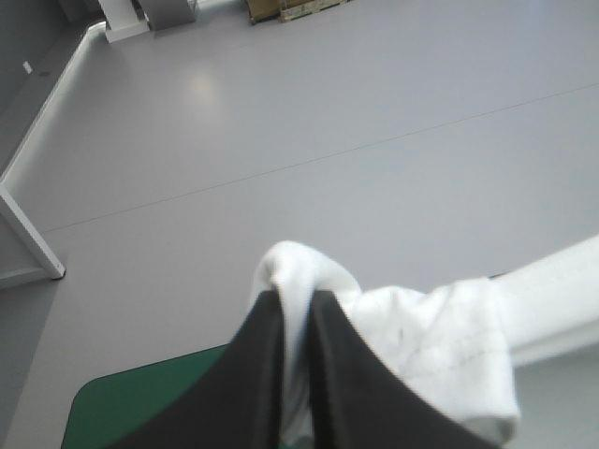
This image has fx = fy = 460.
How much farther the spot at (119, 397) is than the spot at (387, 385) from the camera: 580 mm.
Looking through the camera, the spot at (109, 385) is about 672 mm away.
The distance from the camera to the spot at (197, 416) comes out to 65 mm.
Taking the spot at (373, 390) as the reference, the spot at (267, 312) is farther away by 29 mm.
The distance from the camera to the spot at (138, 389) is 659 mm.
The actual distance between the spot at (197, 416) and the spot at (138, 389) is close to 672 mm.
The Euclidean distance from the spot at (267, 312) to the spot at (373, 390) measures 35 mm.
